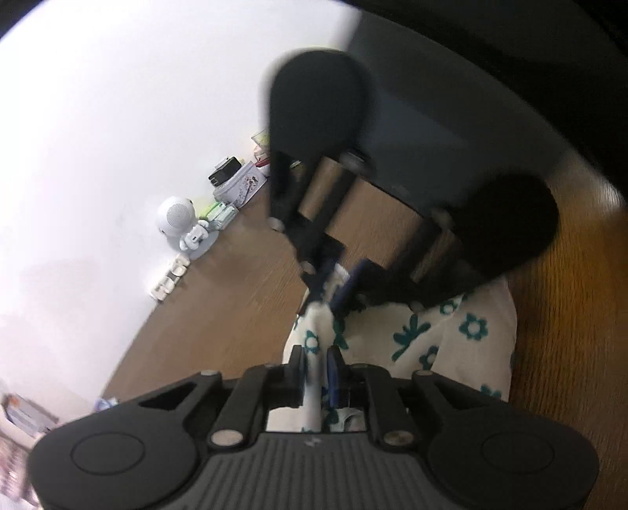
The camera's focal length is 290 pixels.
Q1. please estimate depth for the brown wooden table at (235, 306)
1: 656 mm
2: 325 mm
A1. 2

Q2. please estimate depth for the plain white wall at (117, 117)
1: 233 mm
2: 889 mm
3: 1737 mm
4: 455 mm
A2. 4

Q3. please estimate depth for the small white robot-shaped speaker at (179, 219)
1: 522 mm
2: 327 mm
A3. 1

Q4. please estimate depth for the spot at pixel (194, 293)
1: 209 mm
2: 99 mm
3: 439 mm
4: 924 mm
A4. 3

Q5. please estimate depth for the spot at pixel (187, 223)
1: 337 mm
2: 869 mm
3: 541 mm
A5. 3

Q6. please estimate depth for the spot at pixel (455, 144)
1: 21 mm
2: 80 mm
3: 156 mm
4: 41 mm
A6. 2

